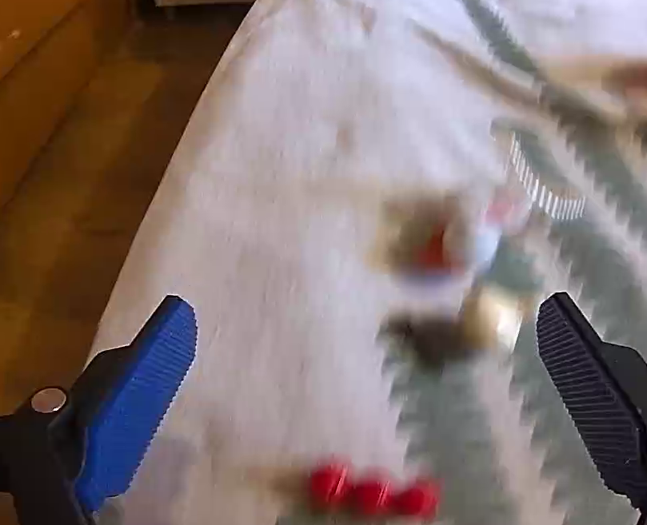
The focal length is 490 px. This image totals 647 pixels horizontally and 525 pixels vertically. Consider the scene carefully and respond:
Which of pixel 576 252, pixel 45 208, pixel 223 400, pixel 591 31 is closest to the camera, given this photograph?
pixel 223 400

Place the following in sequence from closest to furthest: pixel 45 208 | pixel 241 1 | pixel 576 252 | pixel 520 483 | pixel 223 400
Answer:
pixel 520 483
pixel 223 400
pixel 576 252
pixel 45 208
pixel 241 1

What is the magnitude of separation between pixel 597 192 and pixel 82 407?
0.347 m

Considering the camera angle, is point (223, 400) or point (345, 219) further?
point (345, 219)

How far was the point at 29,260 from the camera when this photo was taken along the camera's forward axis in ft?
2.781

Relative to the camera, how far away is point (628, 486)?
6.5 cm

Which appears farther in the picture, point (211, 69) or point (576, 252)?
point (211, 69)

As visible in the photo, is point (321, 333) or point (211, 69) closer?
point (321, 333)

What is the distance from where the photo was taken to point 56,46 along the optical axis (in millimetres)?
861

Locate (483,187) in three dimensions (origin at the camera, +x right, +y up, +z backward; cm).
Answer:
(10.8, 4.9, -32.0)

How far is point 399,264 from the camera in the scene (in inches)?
11.09

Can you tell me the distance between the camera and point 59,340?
752 mm

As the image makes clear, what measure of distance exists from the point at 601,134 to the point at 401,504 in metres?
0.324

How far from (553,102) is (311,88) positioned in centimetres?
20.7

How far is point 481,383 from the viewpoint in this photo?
0.776ft

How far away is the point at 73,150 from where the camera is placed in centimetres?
104.3

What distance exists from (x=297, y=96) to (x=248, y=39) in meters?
0.166

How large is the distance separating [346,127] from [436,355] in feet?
0.629

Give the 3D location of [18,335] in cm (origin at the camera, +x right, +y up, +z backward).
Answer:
(-53.5, -15.3, -75.2)

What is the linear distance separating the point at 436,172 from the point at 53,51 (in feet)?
2.989

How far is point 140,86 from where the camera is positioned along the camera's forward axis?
120.8cm

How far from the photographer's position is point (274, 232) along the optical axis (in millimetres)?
301

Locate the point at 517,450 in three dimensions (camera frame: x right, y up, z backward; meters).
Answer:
(0.089, -0.093, -0.212)
